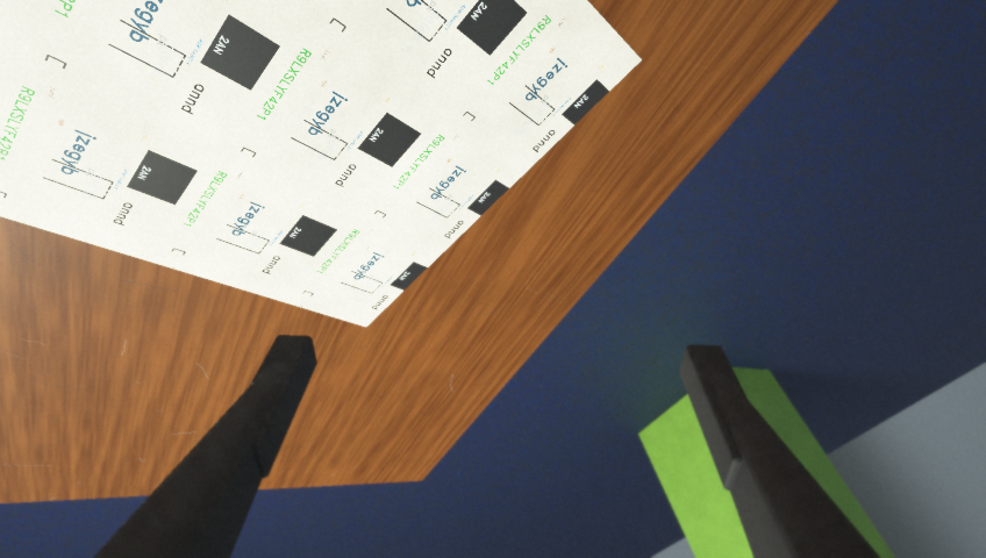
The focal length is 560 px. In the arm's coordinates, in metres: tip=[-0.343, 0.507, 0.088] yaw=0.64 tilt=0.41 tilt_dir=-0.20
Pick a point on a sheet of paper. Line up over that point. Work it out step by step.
Sheet of paper: at (288, 129)
Going straight down, the gripper lands at: (396, 37)
Error right in the picture ≈ -0.048 m
Error up in the picture ≈ -0.033 m
Picture right, in the arm's axes = (cos(yaw), sin(yaw)) = (cos(0.64), sin(0.64)) = (0.802, 0.597)
Picture up, in the arm's axes = (-sin(yaw), cos(yaw)) = (-0.597, 0.802)
Move = error right × picture right + error up × picture up = -0.048 × (0.802, 0.597) + (-0.033) × (-0.597, 0.802) = (-0.019, -0.055) m
Target = tip + move = (-0.343, 0.507) + (-0.019, -0.055) = (-0.362, 0.452) m
Distance to move = √((-0.019)² + (-0.055)²) = 0.058 m
Lined up to begin with (within 0.02 m)? 0.058 ≥ 0.02, so no
